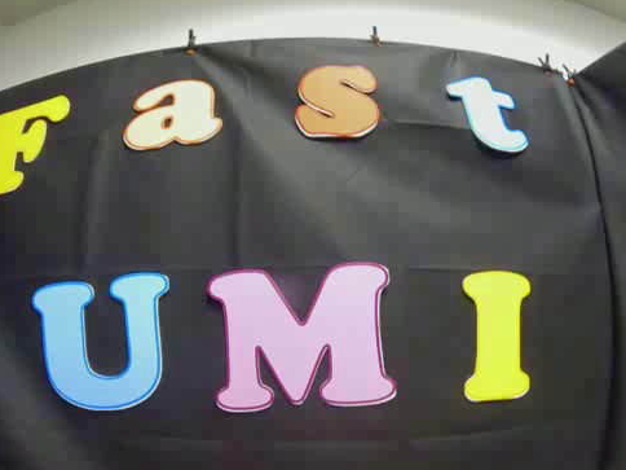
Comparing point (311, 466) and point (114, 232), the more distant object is point (114, 232).
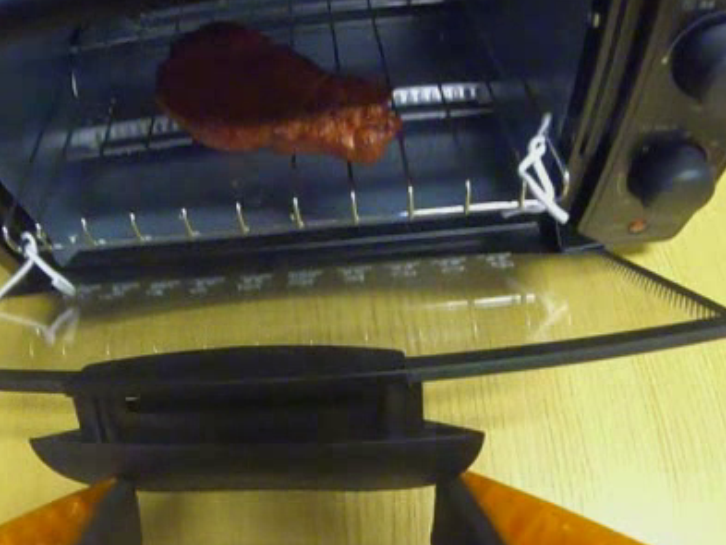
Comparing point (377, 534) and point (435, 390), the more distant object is point (435, 390).
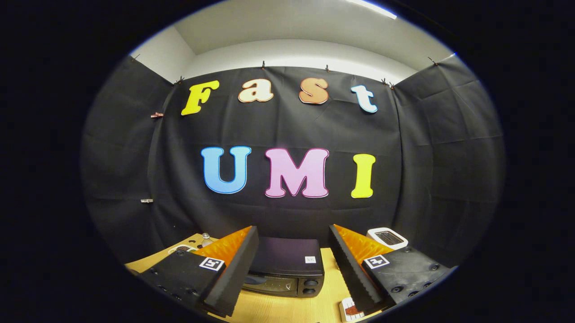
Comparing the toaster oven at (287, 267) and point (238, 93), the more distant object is point (238, 93).
